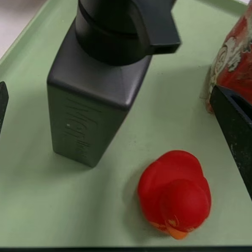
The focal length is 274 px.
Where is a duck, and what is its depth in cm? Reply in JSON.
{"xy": [175, 193], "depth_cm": 14.7}
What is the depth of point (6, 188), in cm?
17.7
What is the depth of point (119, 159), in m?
0.191
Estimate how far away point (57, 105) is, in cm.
11.5
